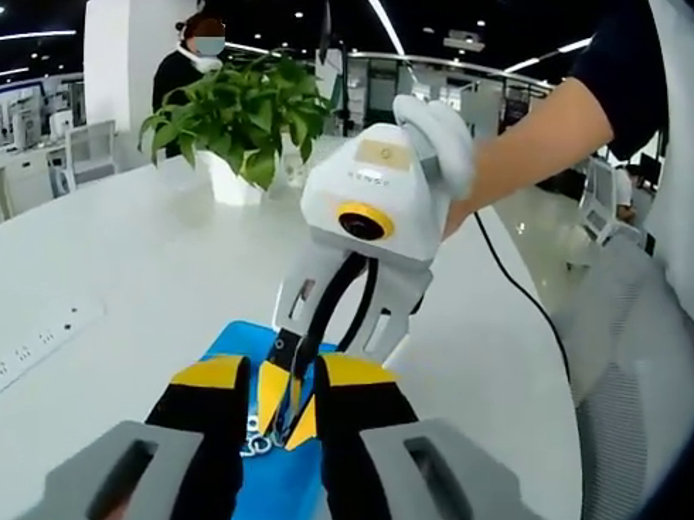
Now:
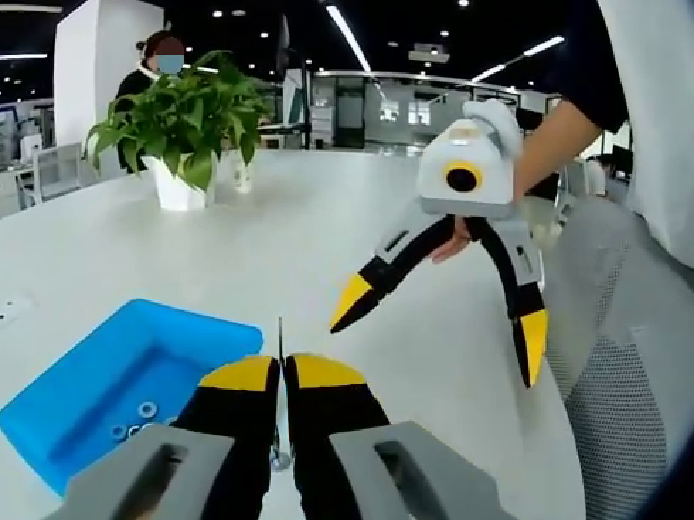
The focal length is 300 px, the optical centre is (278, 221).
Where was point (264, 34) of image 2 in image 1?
[298, 14]
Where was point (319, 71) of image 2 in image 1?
[352, 52]
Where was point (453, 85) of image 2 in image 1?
[486, 74]
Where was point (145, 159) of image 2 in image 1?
[200, 152]
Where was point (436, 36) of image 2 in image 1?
[473, 25]
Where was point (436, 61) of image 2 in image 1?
[471, 49]
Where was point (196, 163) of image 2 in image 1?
[258, 162]
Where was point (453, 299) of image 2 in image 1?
[499, 316]
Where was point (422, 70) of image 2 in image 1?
[456, 56]
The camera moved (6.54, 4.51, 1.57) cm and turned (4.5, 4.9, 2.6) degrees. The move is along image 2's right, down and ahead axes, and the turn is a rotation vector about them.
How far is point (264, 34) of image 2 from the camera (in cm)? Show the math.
Same point in image 1: (298, 14)
Lens distortion: too large to triangulate
Depth by eye ≈ 434.9 cm
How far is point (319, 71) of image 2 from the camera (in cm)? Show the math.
Same point in image 1: (352, 52)
Lens distortion: too large to triangulate
Depth by eye ≈ 527.1 cm
